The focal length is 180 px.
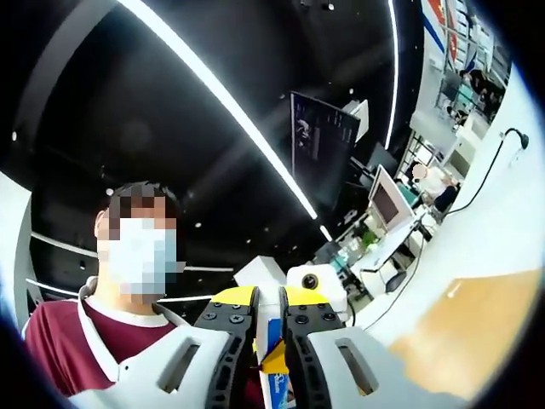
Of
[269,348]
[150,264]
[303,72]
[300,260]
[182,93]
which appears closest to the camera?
[269,348]

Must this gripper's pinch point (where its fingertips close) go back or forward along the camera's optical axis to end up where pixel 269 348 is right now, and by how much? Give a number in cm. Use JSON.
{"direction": "back", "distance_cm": 3.4}

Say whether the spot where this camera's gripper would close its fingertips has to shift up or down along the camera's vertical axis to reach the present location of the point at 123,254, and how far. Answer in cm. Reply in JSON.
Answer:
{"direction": "down", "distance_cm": 3.7}

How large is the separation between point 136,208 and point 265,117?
9.005 ft

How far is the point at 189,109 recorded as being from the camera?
74.99 inches

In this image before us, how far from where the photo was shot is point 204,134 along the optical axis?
227.7 centimetres

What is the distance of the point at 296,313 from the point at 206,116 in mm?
2522

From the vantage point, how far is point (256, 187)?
11.322 ft

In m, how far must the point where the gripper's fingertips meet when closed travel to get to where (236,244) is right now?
4.482

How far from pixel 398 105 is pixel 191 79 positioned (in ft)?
17.010

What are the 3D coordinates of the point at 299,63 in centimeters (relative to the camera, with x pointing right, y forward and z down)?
(46.9, 212.7, -221.2)

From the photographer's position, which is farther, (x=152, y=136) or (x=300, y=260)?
(x=300, y=260)

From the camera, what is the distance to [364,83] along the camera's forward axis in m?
2.827

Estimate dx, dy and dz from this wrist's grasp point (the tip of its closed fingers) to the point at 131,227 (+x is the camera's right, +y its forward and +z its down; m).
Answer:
(-0.273, 0.140, -0.013)

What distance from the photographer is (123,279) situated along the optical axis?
0.239 m

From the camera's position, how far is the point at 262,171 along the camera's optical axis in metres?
3.262

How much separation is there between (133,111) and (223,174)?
1.788 m

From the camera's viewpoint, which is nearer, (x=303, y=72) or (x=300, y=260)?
(x=303, y=72)

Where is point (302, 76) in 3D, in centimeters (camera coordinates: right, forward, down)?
(54.3, 232.4, -209.1)

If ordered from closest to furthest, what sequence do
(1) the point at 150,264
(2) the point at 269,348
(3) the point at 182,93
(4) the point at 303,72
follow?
(2) the point at 269,348
(1) the point at 150,264
(3) the point at 182,93
(4) the point at 303,72

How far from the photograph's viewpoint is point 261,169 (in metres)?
3.211

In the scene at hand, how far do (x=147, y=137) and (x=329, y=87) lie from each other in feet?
10.104

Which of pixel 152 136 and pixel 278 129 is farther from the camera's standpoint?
pixel 278 129

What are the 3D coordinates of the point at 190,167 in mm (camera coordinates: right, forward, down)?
(-1207, 2532, -587)

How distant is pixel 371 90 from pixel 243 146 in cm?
327.6

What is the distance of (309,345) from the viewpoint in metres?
0.049

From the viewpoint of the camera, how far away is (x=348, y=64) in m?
2.372
